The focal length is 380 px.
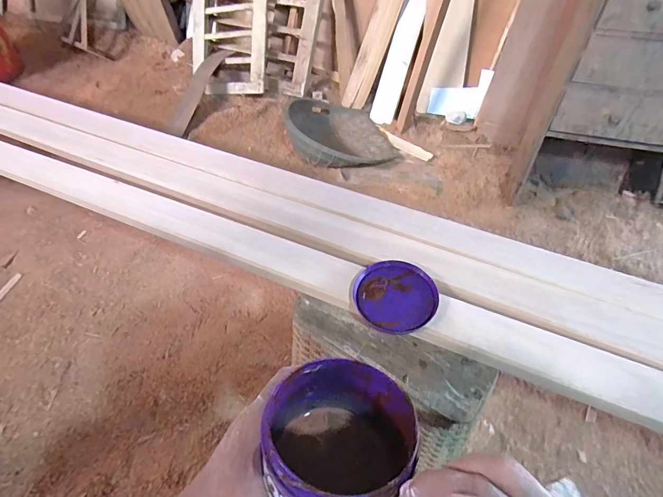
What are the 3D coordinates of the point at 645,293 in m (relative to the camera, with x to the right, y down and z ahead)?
(0.412, 0.059, 0.496)

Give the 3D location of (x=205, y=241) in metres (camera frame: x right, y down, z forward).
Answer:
(-0.205, -0.011, 0.613)

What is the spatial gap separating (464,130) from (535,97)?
26.3 cm

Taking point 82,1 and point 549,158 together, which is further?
point 82,1

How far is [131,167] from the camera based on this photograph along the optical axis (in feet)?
2.44

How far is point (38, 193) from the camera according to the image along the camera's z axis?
137.8 cm

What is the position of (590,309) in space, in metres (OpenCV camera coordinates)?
(0.332, 0.078, 0.484)

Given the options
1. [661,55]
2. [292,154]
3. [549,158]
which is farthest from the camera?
[292,154]

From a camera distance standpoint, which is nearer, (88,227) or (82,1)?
(88,227)

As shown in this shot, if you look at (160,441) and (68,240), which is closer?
(160,441)

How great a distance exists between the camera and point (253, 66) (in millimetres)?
1714

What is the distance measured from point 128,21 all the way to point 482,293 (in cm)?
246.4

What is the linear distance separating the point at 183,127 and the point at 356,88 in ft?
2.57

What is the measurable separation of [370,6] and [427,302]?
154.9cm

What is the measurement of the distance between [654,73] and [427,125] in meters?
0.72

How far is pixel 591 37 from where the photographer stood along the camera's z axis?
3.312ft

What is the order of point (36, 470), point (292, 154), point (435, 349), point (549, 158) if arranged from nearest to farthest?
1. point (435, 349)
2. point (36, 470)
3. point (549, 158)
4. point (292, 154)

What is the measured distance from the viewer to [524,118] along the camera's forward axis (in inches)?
55.50

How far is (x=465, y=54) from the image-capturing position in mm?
1516

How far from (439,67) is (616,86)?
2.255ft

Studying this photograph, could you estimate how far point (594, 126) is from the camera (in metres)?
1.09

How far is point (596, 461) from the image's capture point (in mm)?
807

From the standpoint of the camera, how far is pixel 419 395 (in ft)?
1.50
